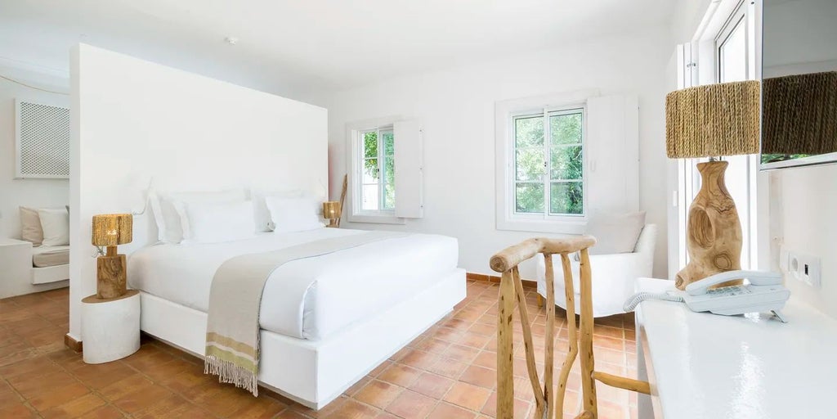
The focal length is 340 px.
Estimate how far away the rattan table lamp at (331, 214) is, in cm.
430.1
